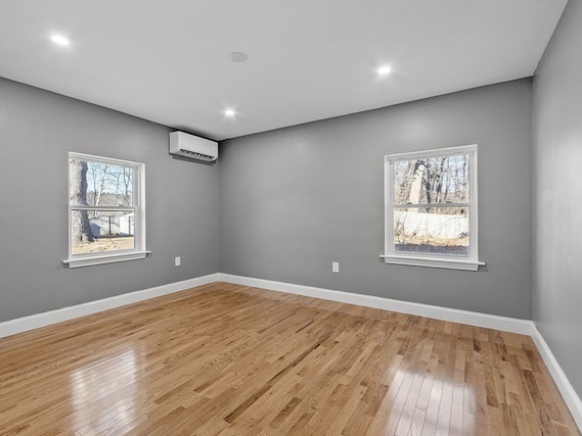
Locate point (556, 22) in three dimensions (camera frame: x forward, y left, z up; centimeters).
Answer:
(219, -186, 137)

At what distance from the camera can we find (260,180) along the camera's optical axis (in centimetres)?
486

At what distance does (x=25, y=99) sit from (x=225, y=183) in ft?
9.32

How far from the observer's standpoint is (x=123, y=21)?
80.8 inches

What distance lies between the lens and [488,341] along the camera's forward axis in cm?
285

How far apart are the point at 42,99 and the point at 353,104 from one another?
347 centimetres

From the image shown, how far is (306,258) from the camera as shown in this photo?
4.42m

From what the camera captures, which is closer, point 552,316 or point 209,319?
point 552,316

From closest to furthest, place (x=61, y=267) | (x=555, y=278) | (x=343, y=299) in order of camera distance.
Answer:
(x=555, y=278) < (x=61, y=267) < (x=343, y=299)

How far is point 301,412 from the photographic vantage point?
1778mm

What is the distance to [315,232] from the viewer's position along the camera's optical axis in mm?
4350

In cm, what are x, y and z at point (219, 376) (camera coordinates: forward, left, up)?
(215, 52, -115)

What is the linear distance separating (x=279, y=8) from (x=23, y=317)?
145 inches

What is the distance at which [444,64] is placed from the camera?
9.10ft

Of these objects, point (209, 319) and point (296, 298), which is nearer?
point (209, 319)

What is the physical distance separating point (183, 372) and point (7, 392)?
3.64ft

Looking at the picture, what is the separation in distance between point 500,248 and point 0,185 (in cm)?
502

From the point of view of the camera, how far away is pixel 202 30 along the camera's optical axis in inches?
85.6

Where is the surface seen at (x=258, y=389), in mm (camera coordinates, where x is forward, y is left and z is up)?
(1996, 223, -1151)

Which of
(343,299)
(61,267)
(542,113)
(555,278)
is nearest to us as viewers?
(555,278)

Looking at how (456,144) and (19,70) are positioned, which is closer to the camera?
(19,70)

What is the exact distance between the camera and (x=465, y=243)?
134 inches

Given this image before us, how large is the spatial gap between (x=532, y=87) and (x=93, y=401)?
4458 millimetres
